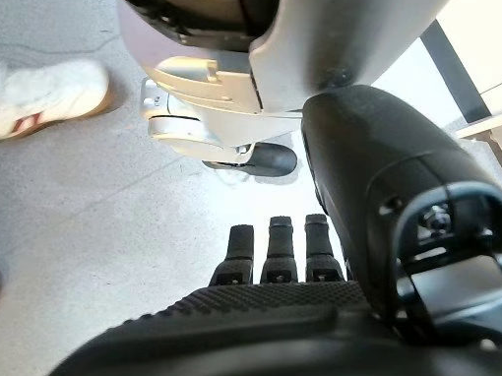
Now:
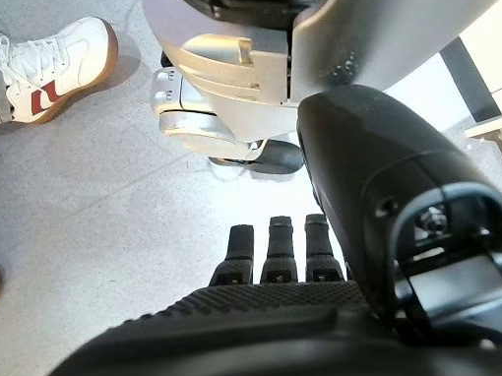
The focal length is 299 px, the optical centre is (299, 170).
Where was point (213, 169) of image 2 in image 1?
[206, 172]
